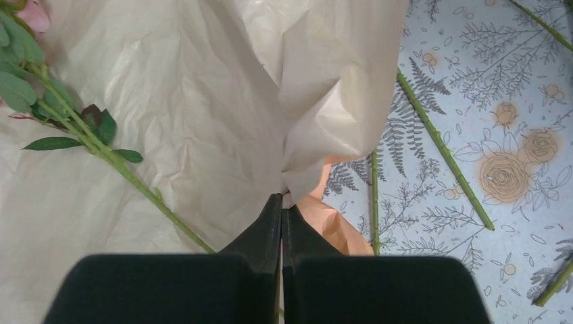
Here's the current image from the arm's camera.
Range to the surface at x=238, y=58, in centimetres? Number only.
27.1
How far is the surface at x=505, y=132 from me, looking through this camera, in centimetres? Number only.
25.2
Does the surface at x=549, y=115 sit beyond the 40 centimetres mark from the camera?
No.
Camera-to-surface at x=476, y=121 range, in centimetres? Number only.
25.5
